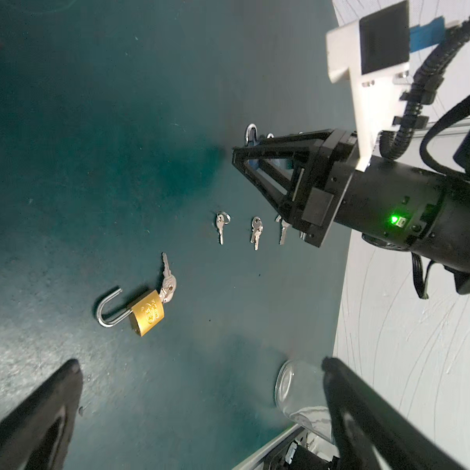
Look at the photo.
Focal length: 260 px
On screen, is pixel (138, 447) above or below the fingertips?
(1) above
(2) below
2
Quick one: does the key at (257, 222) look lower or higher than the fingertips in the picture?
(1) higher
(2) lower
1
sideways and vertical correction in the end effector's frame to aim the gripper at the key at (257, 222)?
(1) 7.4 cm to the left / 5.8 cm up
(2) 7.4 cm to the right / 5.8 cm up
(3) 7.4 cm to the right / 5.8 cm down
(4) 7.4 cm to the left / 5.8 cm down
3
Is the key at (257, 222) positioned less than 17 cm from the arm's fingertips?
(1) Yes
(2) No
2
